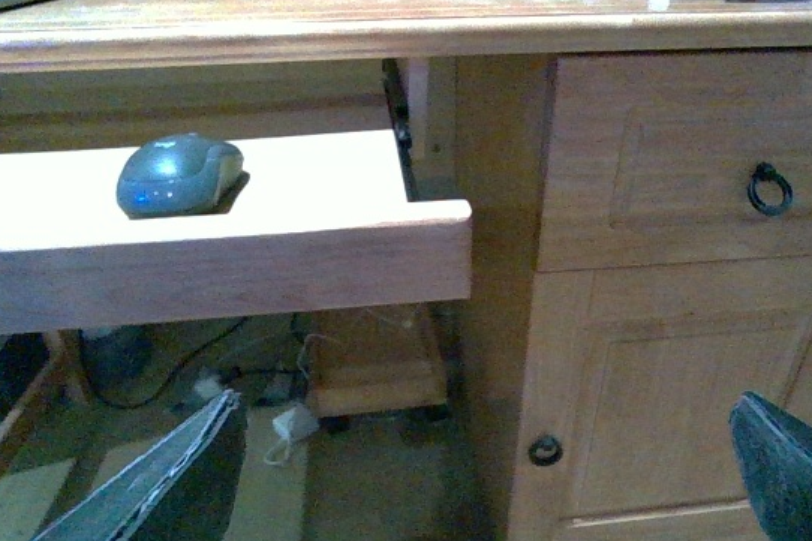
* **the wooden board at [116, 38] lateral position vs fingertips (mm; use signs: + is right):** -224
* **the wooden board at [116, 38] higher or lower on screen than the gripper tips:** higher
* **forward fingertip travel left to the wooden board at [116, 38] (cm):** 35
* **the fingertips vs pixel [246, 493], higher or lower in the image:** higher
